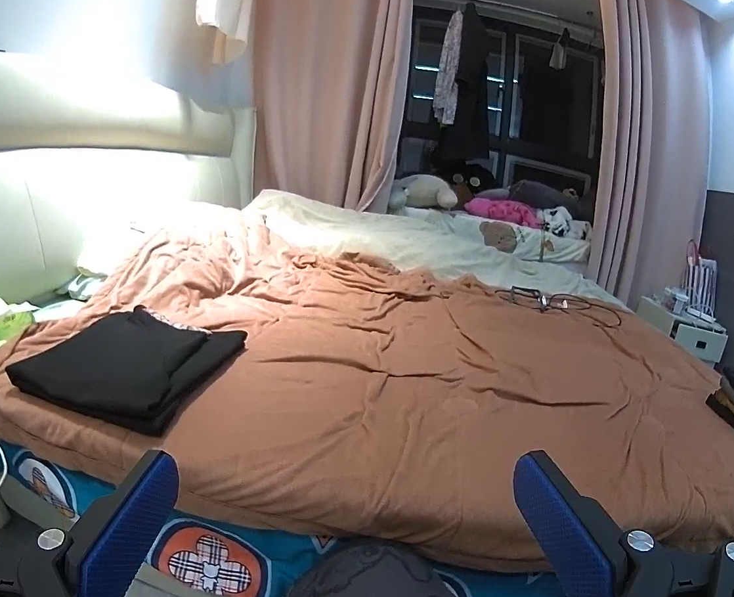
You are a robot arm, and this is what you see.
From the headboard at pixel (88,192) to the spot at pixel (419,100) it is 208.6 centimetres.
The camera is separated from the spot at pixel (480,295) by 113.6 centimetres.
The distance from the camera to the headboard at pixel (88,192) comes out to 87.9 centimetres.
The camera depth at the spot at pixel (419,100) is 237.1 centimetres.
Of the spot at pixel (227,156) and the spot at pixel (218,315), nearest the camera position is the spot at pixel (218,315).
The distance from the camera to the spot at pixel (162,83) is 121.3 centimetres.
